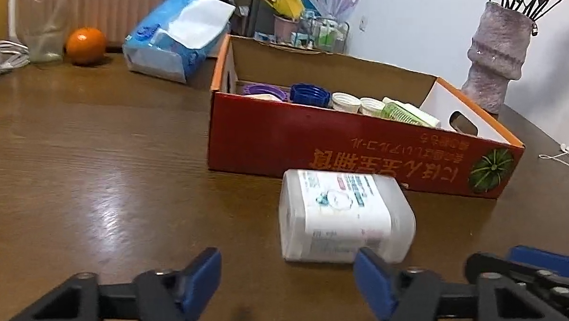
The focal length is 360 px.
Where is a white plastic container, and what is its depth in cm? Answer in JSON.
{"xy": [346, 216], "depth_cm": 21.3}
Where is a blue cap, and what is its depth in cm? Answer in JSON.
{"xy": [309, 94], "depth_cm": 46.0}
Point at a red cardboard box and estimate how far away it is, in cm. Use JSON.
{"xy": [339, 150], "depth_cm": 29.8}
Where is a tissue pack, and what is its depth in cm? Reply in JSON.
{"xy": [178, 41], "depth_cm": 40.8}
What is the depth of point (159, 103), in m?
0.39
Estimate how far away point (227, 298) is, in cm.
19.2
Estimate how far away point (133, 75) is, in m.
0.46
